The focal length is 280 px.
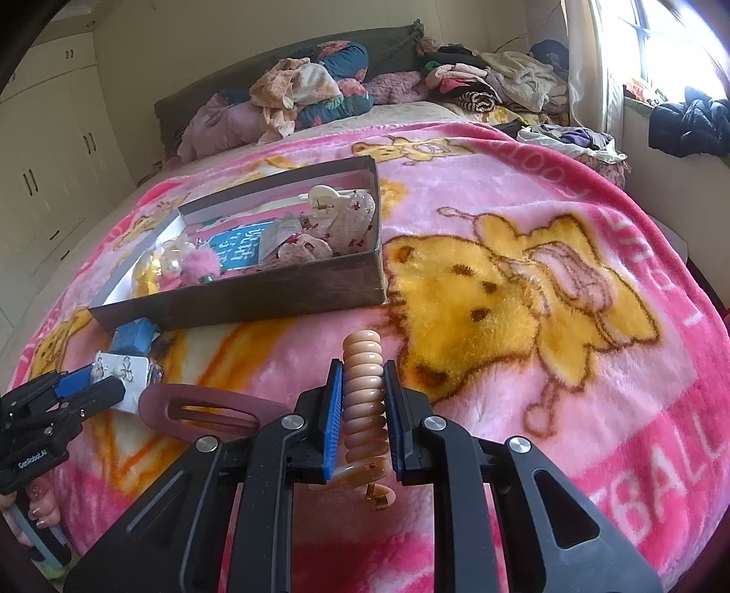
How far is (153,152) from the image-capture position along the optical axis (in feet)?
6.001

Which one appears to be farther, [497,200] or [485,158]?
[485,158]

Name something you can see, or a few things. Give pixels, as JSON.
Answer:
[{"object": "peach spiral hair tie", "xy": [365, 388]}]

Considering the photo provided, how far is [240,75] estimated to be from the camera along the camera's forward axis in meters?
1.391

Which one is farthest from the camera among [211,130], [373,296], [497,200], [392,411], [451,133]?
[211,130]

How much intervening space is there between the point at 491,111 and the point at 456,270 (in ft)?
4.847

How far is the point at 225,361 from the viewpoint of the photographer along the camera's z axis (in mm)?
167

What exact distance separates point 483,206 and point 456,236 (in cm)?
6.7

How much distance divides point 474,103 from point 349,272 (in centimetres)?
149.2

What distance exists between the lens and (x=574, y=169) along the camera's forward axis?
0.253m

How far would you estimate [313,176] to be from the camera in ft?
1.086

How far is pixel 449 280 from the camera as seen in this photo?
0.180m

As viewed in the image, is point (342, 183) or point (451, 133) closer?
point (342, 183)

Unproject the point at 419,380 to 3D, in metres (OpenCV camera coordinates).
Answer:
(0.029, 0.041, 0.138)

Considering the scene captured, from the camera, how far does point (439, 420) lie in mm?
76

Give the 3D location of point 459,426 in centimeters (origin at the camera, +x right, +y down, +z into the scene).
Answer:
(2.8, 3.7, 7.2)

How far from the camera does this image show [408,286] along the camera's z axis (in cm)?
18.4

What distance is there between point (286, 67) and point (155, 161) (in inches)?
76.09
